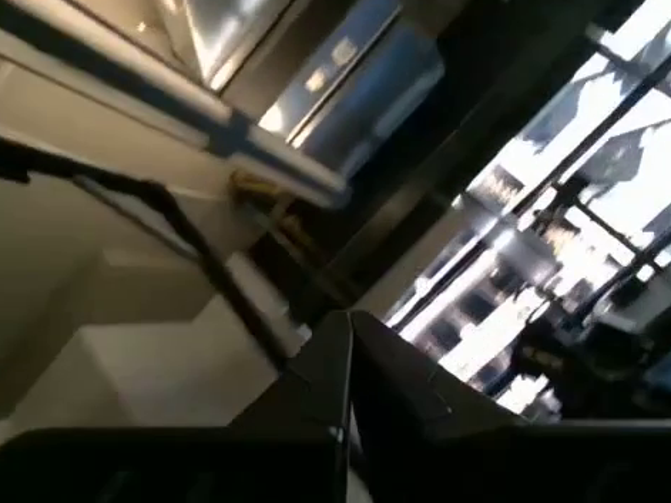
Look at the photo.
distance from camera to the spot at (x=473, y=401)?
6.5cm.

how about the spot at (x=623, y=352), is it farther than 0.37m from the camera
Yep.

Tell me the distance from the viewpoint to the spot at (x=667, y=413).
54.8cm.

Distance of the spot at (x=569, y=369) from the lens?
58.4cm.

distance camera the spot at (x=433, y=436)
5.8cm.

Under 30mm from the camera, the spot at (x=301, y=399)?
Nope.

